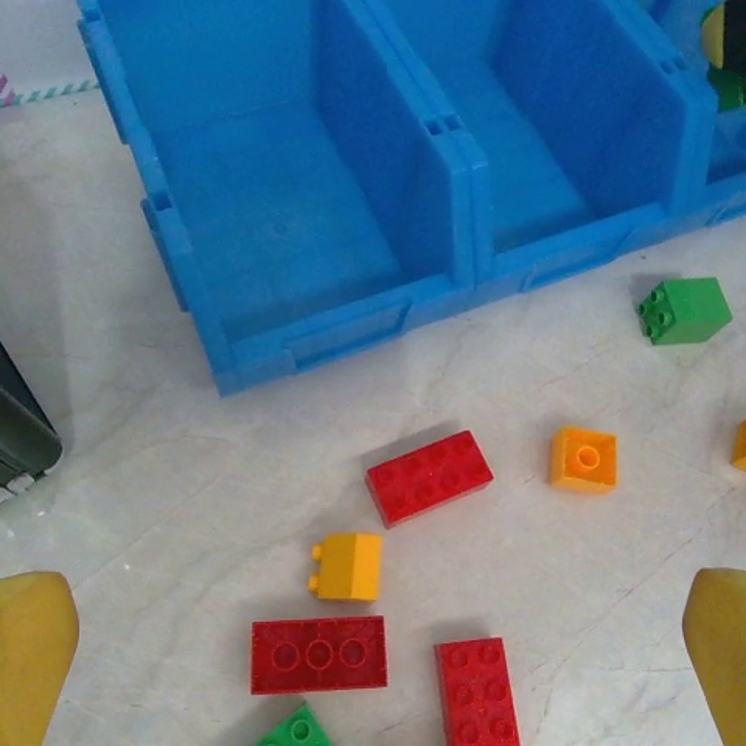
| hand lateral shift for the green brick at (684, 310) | Right 0.194 m. |
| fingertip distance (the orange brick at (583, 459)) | 0.284 m. |
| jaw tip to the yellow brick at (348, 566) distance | 0.215 m. |
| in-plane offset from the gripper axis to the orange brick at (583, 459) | Right 0.120 m, then down 0.125 m. |
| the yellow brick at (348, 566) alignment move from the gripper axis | Left 0.013 m, then down 0.143 m. |
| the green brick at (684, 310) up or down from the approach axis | Down. |
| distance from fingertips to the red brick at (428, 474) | 0.243 m. |
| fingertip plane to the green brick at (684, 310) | 0.289 m. |
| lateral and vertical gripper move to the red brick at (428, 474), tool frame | Right 0.029 m, then down 0.122 m. |
